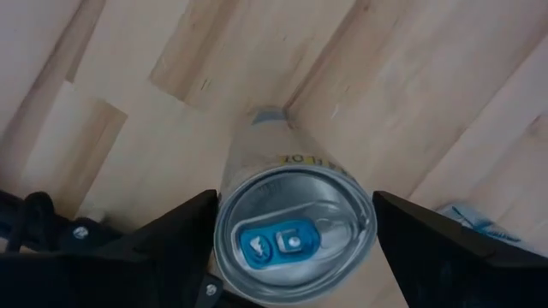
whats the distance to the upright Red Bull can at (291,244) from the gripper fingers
2.9 centimeters from the fingertips.

